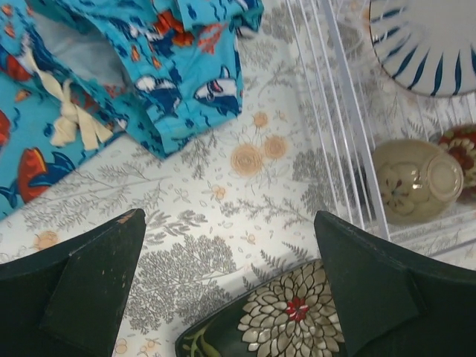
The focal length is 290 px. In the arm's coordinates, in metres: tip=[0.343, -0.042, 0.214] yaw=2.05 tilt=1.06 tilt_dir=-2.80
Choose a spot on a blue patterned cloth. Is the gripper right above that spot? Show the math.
Blue patterned cloth: pixel (172, 52)
Spot straight below the gripper: (191, 224)
Offset right in the image ≈ -0.030 m
Offset up in the image ≈ 0.179 m
Image right, in the arm's axes = (cos(yaw), sin(yaw)) = (cos(2.05), sin(2.05)) = (-0.461, 0.887)
Image up, in the arm's axes = (-sin(yaw), cos(yaw)) = (-0.887, -0.461)
Move = offset right × image right + offset up × image up = -0.030 × (-0.461, 0.887) + 0.179 × (-0.887, -0.461) = (-0.145, -0.109) m
Goal = tip + move = (0.343, -0.042) + (-0.145, -0.109) = (0.198, -0.151) m
Distance to move = √((-0.145)² + (-0.109)²) = 0.181 m
Lined up (within 0.02 m)? 0.181 ≥ 0.02, so no
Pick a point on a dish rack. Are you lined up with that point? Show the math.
Dish rack: pixel (367, 109)
Spot straight below the gripper: (191, 224)
Offset right in the image ≈ 0.239 m
Offset up in the image ≈ 0.158 m
Image right, in the arm's axes = (cos(yaw), sin(yaw)) = (cos(2.05), sin(2.05)) = (-0.461, 0.887)
Image up, in the arm's axes = (-sin(yaw), cos(yaw)) = (-0.887, -0.461)
Move = offset right × image right + offset up × image up = 0.239 × (-0.461, 0.887) + 0.158 × (-0.887, -0.461) = (-0.250, 0.139) m
Goal = tip + move = (0.343, -0.042) + (-0.250, 0.139) = (0.093, 0.097) m
Distance to move = √((-0.250)² + 0.139²) = 0.286 m
Lined up (within 0.02 m)? 0.286 ≥ 0.02, so no
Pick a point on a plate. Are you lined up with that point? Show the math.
Plate: pixel (424, 39)
Spot straight below the gripper: (191, 224)
Offset right in the image ≈ 0.254 m
Offset up in the image ≈ 0.212 m
Image right, in the arm's axes = (cos(yaw), sin(yaw)) = (cos(2.05), sin(2.05)) = (-0.461, 0.887)
Image up, in the arm's axes = (-sin(yaw), cos(yaw)) = (-0.887, -0.461)
Move = offset right × image right + offset up × image up = 0.254 × (-0.461, 0.887) + 0.212 × (-0.887, -0.461) = (-0.305, 0.128) m
Goal = tip + move = (0.343, -0.042) + (-0.305, 0.128) = (0.038, 0.086) m
Distance to move = √((-0.305)² + 0.128²) = 0.331 m
Lined up (within 0.02 m)? 0.331 ≥ 0.02, so no
